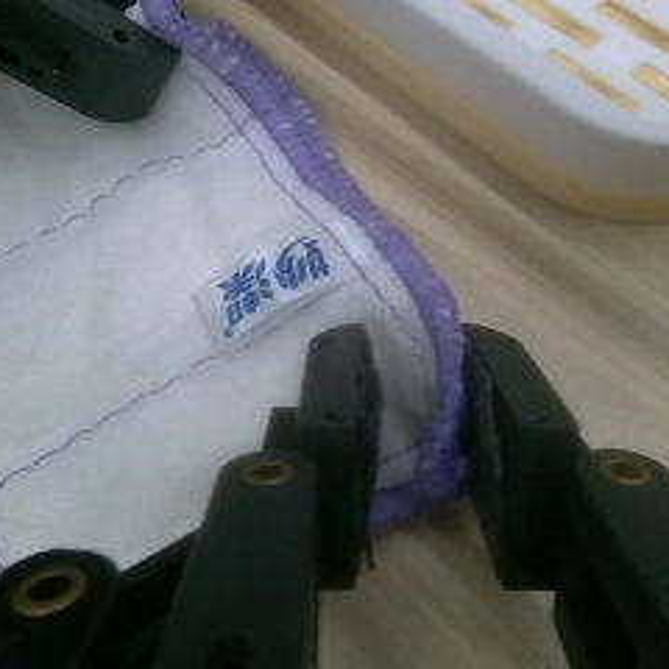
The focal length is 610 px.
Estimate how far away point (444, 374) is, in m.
0.087
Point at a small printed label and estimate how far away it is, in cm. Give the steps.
Location: (268, 285)
Endpoints: (208, 322), (329, 247)
Size in the image = sqrt((329 - 208)**2 + (322 - 247)**2) = 142 px
Actual size ~ 2.3 cm
Depth = focal length * actual size / size in the image = 610 * 2.3 / 142 = 9.9 cm
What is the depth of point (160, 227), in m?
0.109
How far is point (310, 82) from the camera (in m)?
0.142
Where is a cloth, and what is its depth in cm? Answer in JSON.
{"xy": [20, 397], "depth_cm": 10.1}
